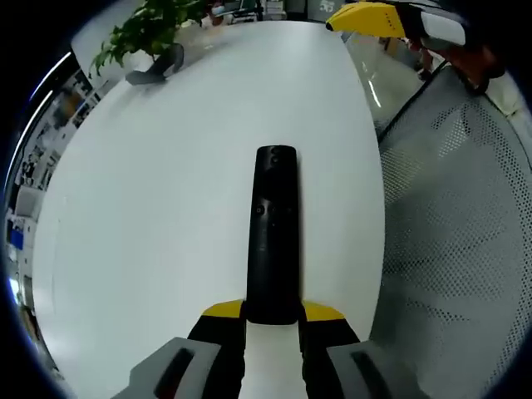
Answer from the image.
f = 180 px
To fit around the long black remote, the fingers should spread 35 millimetres.
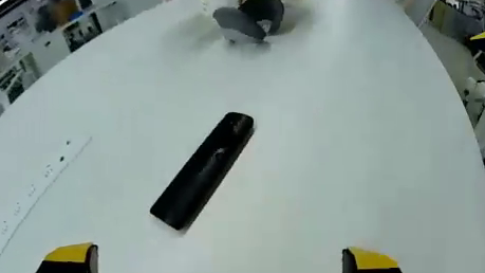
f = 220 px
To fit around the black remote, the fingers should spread 39 millimetres.
